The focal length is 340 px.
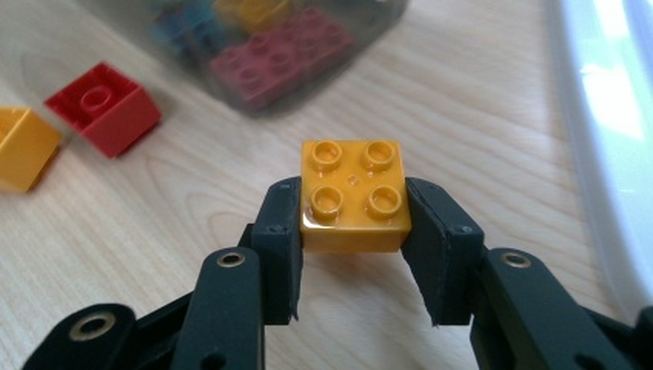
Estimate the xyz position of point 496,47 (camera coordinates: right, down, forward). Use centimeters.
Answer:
(8.9, -7.2, 17.3)

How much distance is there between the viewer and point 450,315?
0.074m

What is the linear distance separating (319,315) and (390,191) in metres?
0.052

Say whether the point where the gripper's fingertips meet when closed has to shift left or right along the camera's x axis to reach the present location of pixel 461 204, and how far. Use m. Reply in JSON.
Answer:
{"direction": "right", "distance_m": 0.044}

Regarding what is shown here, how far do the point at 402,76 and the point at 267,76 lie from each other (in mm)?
67

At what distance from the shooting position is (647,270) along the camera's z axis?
0.336 feet

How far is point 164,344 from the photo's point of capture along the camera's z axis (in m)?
0.061

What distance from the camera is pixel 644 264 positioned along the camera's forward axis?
0.340 ft

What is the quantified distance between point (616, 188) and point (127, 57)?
240 millimetres

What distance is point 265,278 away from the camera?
0.234ft

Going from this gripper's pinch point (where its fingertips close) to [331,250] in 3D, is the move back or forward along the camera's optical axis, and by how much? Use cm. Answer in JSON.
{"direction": "back", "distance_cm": 2.2}

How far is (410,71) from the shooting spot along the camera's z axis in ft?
0.550

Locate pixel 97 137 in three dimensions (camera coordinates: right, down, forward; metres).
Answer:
(-0.094, -0.019, 0.138)

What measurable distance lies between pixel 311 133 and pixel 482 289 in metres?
0.103

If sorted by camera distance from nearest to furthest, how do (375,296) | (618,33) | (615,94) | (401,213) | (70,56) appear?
(401,213), (375,296), (615,94), (618,33), (70,56)

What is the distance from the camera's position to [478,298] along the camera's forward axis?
0.227 ft

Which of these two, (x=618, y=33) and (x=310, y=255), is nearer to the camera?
(x=310, y=255)

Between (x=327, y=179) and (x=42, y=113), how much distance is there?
0.558ft

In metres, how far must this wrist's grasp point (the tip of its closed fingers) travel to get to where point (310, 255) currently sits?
0.026

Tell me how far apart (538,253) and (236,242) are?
0.109 meters

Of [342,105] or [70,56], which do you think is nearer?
[342,105]

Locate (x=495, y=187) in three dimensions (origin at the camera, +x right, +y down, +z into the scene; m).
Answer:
(0.067, 0.001, 0.132)

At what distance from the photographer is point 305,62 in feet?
0.487

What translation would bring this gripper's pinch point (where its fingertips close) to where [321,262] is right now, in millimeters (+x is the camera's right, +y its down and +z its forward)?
(-10, 22, 9)

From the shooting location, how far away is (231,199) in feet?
0.450

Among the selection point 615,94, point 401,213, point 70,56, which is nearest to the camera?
point 401,213

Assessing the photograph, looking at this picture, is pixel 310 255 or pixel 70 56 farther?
pixel 70 56
